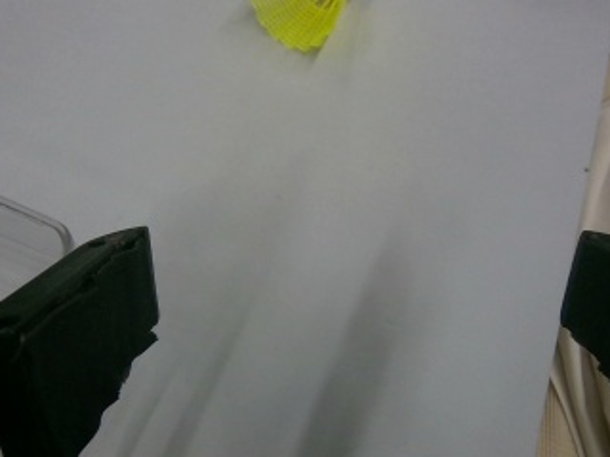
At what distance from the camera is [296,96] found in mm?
235

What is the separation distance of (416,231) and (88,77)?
20.2cm

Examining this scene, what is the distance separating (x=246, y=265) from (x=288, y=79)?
0.115m

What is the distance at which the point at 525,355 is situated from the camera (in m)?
0.183

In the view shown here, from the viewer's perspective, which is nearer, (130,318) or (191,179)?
(130,318)

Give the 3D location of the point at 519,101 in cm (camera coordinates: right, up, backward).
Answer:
(12.7, 7.5, -23.8)

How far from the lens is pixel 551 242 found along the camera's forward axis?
20.4 centimetres

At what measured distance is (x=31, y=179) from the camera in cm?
21.1

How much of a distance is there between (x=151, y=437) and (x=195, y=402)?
2.1 cm

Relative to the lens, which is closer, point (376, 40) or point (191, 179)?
point (191, 179)

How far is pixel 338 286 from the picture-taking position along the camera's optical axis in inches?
7.61

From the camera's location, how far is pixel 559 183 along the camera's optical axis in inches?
8.57

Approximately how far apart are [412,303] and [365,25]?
6.95 inches

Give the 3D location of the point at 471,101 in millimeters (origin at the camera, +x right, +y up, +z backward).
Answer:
(98, 74, -237)

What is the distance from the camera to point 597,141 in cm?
25.7

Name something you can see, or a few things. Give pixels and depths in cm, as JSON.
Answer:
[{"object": "shuttlecock", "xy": [302, 19], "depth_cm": 24.4}]

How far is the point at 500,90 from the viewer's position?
24.1cm

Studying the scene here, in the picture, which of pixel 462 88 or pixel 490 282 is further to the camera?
pixel 462 88
